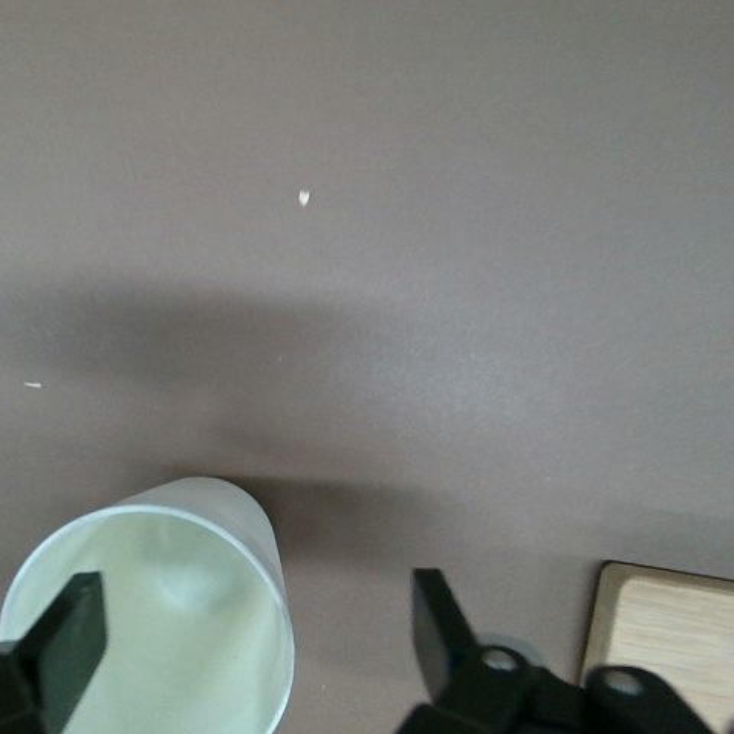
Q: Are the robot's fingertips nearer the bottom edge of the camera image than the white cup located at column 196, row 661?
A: no
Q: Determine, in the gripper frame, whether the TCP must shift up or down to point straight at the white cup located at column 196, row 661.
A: down
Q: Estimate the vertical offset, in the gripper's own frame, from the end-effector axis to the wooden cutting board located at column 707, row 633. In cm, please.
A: down 4.1 cm
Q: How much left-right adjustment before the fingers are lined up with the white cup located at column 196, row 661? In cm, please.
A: left 2.2 cm
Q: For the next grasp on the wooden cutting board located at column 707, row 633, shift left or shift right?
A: right
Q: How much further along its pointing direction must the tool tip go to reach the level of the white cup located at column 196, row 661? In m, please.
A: 0.028 m
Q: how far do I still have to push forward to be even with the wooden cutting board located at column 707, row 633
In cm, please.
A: 4.2 cm
